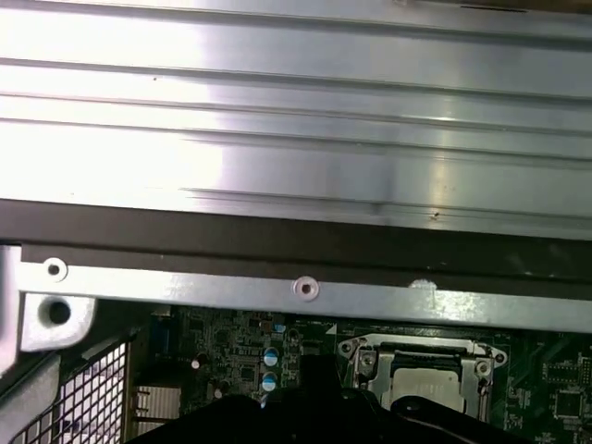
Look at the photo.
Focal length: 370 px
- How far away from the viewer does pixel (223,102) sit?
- 233 mm
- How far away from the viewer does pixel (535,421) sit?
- 225 mm
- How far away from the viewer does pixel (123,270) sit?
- 73 mm
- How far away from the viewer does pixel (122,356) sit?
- 184 mm
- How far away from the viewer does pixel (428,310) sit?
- 73 mm
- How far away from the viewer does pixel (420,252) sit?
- 72 mm
